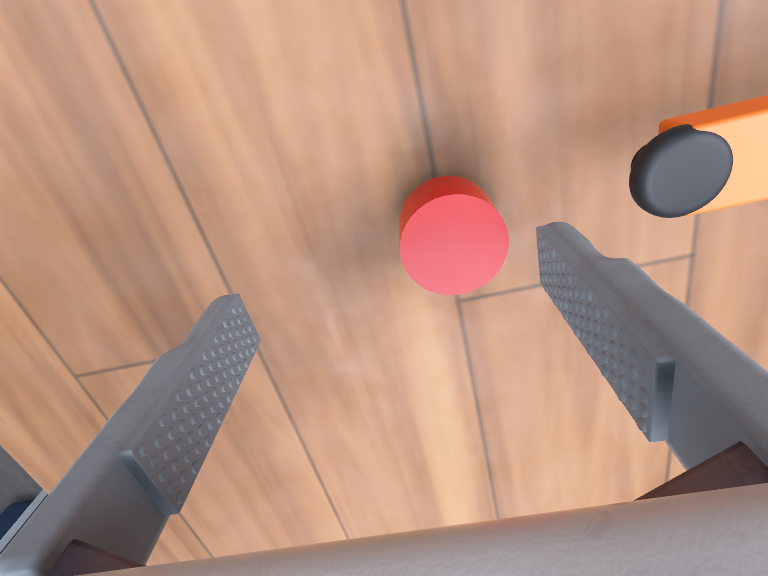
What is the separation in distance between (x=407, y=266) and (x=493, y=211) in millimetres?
41

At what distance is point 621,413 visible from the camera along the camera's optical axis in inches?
10.30

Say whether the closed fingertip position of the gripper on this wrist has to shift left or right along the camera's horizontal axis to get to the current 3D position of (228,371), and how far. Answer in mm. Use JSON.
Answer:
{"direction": "left", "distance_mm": 50}

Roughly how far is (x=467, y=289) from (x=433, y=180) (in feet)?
0.16

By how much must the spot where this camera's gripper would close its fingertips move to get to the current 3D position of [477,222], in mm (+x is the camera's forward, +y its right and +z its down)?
(16, 36, -26)

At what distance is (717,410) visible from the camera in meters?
0.06

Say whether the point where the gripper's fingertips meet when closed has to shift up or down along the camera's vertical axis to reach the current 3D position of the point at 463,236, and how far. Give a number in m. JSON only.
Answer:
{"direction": "up", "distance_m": 0.021}

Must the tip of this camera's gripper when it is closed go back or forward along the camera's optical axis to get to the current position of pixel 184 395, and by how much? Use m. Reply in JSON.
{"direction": "back", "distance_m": 0.040}

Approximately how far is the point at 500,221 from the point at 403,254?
0.04m

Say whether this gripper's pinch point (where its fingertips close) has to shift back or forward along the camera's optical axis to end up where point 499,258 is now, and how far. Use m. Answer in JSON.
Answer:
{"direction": "forward", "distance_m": 0.023}

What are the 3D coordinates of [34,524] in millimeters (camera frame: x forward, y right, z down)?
(75, -63, 43)

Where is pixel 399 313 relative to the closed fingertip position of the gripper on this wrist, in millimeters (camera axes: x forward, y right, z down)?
(84, 7, 14)

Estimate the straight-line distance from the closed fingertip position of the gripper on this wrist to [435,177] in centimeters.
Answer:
7.4

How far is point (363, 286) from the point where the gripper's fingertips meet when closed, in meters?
0.08

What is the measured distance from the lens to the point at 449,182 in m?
0.17

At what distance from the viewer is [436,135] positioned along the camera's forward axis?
18.5 cm

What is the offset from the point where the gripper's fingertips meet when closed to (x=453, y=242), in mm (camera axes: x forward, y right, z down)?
(20, 27, -19)

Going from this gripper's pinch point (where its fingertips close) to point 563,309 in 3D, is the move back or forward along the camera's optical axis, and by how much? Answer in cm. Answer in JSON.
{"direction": "back", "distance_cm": 2.3}

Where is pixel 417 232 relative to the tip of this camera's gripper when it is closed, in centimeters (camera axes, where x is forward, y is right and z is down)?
(1.9, 1.2, -2.2)

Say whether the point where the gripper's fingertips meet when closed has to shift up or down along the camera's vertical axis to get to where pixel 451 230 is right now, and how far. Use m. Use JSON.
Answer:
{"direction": "up", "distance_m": 0.023}
